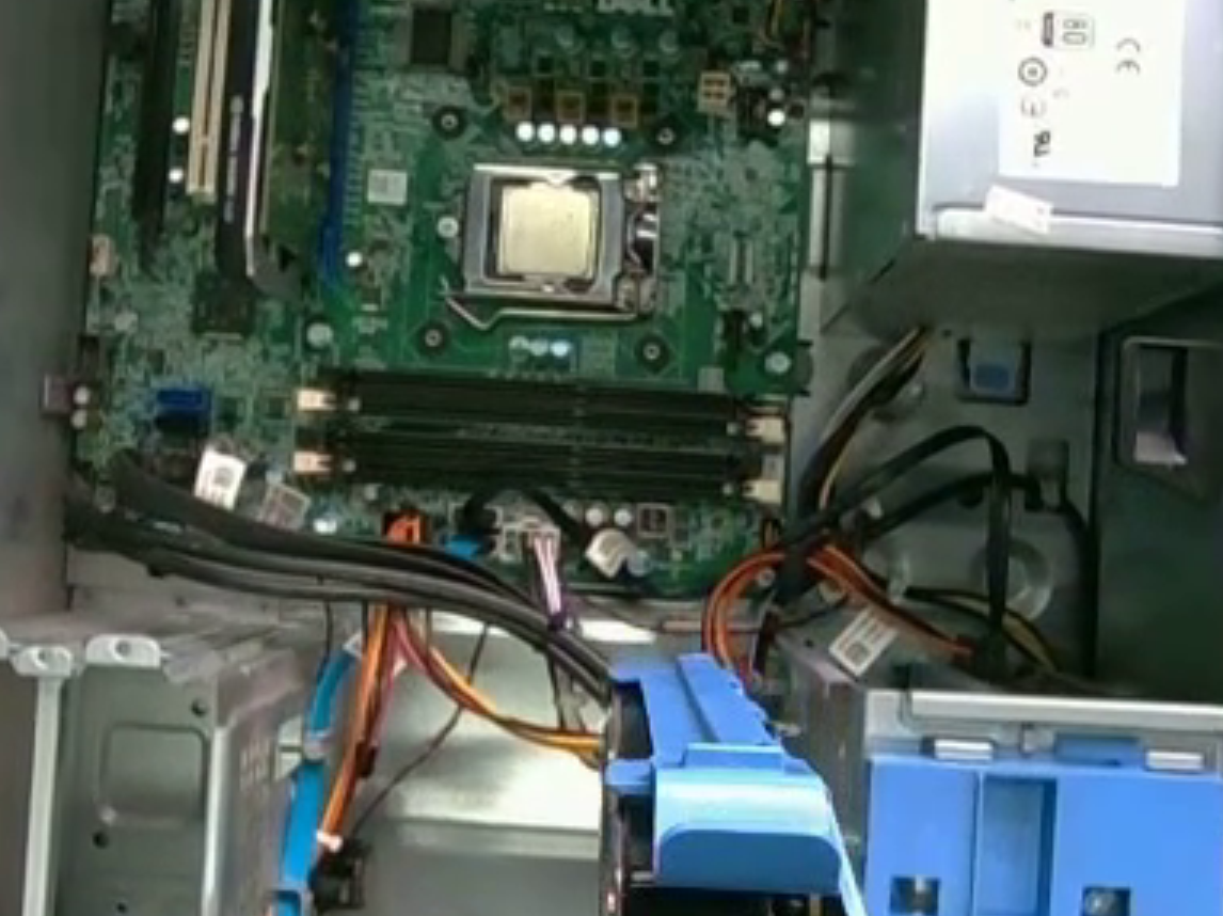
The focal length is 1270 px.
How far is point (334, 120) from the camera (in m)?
0.420
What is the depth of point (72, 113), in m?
0.415
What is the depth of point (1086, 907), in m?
0.280
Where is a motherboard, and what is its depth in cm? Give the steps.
Pixel: (453, 177)
Opposite edges: (103, 128), (804, 248)
Span in the image = sqrt((804 - 103)**2 + (248 - 128)**2) = 711 px
Real span ~ 24.3 cm
Distance = focal length * real span / span in the image = 1270 * 24.3 / 711 = 43.4 cm
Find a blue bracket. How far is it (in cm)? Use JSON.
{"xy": [1086, 863], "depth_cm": 27.7}
